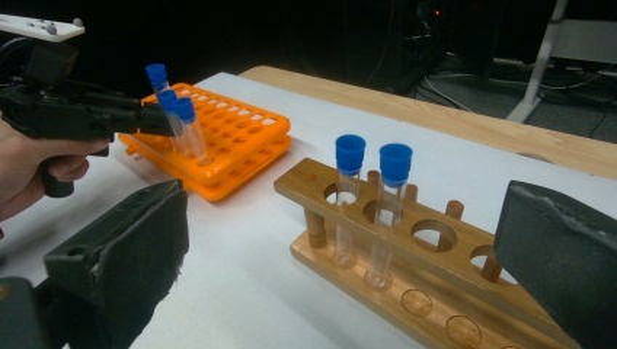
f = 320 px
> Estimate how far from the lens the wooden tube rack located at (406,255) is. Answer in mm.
162 mm
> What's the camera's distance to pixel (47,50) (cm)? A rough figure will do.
26 cm
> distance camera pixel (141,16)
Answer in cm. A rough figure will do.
104 cm
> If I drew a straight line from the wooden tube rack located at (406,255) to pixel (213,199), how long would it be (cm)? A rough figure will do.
21 cm
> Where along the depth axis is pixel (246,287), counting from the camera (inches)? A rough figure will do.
10 in
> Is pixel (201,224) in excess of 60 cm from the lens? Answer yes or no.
No
